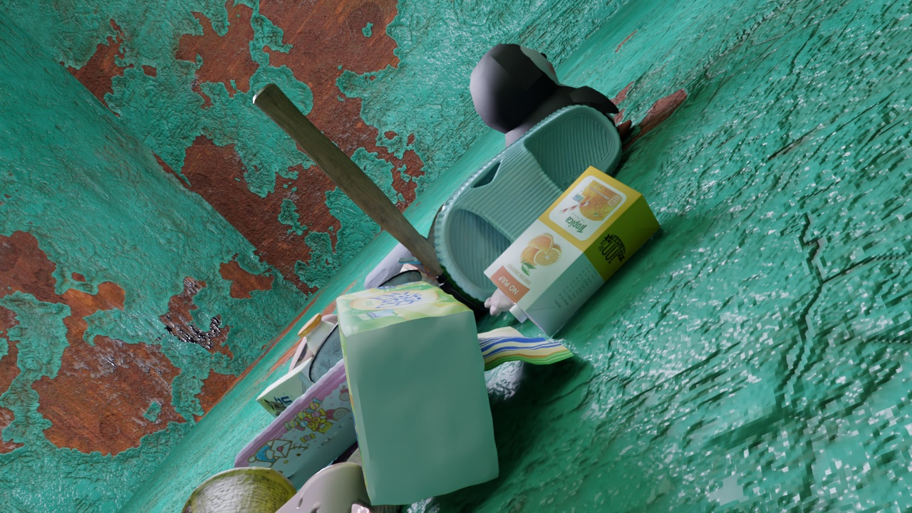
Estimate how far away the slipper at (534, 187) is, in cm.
64.5
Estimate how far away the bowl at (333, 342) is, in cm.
67.7
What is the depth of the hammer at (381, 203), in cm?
64.9
